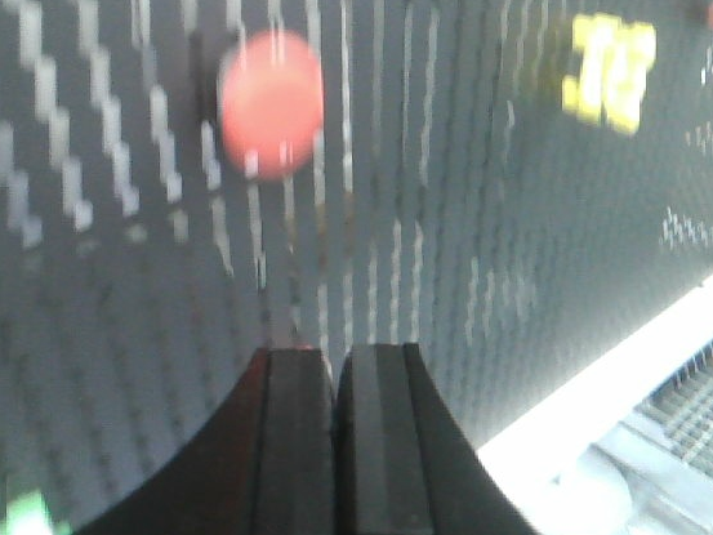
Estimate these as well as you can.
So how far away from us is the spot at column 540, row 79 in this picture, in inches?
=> 13.3 in
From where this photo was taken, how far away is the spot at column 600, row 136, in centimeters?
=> 40.5 cm
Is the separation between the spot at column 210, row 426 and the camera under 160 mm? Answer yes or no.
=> Yes
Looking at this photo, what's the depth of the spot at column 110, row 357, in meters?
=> 0.238 m
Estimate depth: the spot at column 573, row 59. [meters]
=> 0.350 m
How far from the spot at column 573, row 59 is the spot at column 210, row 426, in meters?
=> 0.328 m
